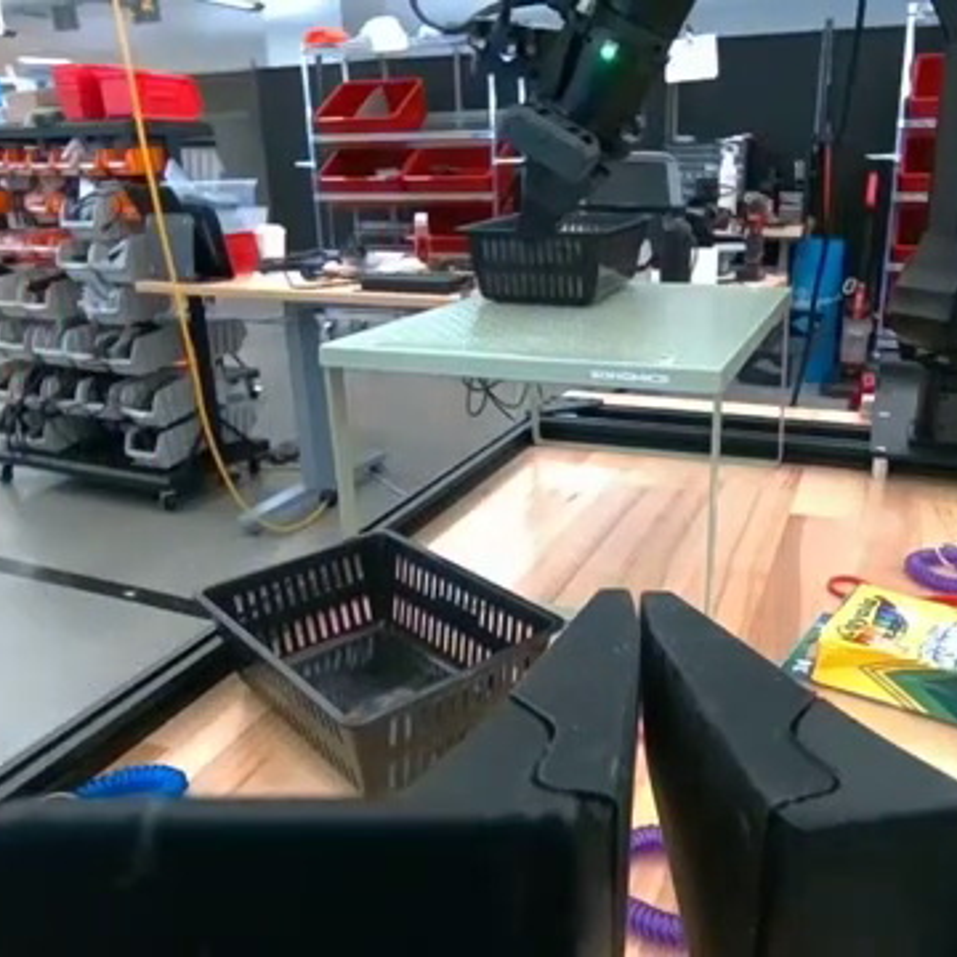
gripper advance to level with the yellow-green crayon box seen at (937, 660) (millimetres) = 257
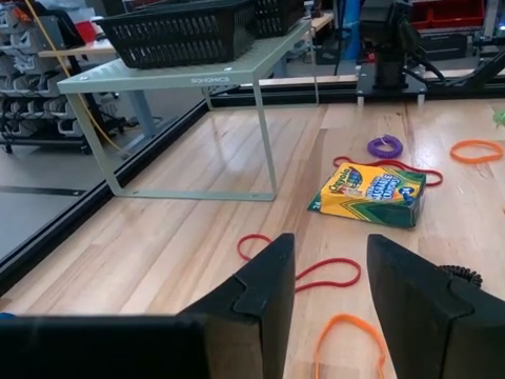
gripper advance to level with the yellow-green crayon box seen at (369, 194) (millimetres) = 237
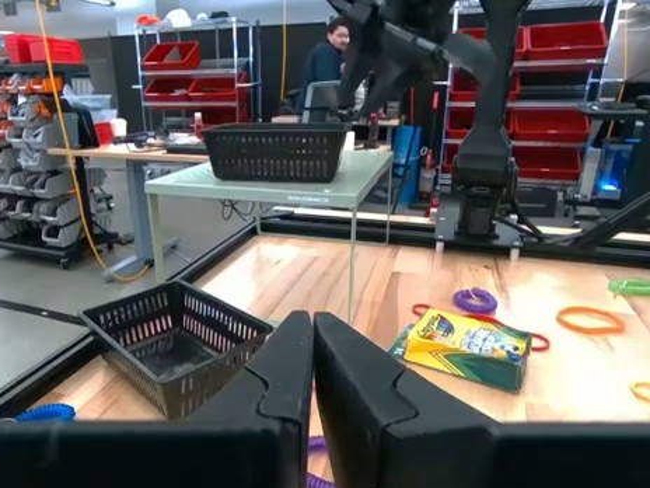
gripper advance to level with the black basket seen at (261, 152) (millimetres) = 372
